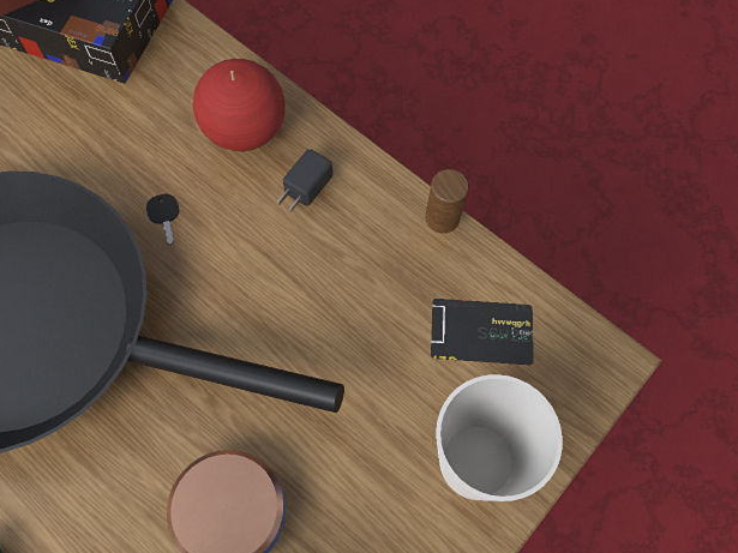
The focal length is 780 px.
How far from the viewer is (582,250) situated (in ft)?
4.726

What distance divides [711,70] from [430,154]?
0.622 meters

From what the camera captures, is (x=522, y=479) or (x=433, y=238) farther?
(x=433, y=238)

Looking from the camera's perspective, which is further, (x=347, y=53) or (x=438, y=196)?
(x=347, y=53)

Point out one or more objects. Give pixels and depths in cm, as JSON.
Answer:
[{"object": "cup", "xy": [497, 439], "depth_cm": 62.2}, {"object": "can", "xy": [226, 510], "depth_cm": 56.7}, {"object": "plug", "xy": [306, 179], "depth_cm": 68.6}, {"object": "key", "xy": [163, 212], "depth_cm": 69.6}]

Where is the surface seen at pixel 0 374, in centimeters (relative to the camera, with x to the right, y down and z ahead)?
(-29.8, 8.0, 63.4)

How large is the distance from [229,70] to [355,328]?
0.807 feet

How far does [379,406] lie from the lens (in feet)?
2.083

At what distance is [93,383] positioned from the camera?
633mm

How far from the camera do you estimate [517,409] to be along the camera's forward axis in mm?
573

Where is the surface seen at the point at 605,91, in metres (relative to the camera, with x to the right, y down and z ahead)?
(0.478, -0.374, 1.581)

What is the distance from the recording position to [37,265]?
67.2 centimetres

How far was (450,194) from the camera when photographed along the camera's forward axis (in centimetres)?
64.5

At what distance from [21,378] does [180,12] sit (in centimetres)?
39.2

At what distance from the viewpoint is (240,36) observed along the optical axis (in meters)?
1.614

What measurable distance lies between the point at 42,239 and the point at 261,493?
302 mm

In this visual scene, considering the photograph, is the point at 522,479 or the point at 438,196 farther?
the point at 438,196

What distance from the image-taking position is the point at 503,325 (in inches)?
26.14
